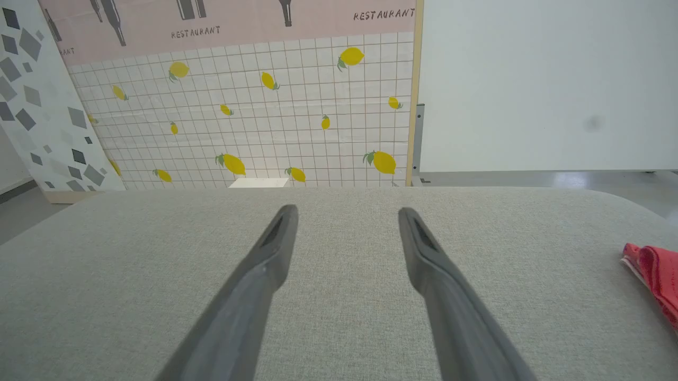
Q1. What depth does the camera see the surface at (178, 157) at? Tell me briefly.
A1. Measured from the camera, the surface at (178, 157) is 106.2 centimetres away.

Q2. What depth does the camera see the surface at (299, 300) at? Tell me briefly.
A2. Measured from the camera, the surface at (299, 300) is 25.6 centimetres away.

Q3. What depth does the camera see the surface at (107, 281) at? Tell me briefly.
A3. Measured from the camera, the surface at (107, 281) is 29.5 centimetres away.

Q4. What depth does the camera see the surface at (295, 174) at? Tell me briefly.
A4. Measured from the camera, the surface at (295, 174) is 102.9 centimetres away.

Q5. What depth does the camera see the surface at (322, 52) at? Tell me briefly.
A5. Measured from the camera, the surface at (322, 52) is 80.7 centimetres away.

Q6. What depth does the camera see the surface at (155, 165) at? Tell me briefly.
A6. Measured from the camera, the surface at (155, 165) is 109.6 centimetres away.

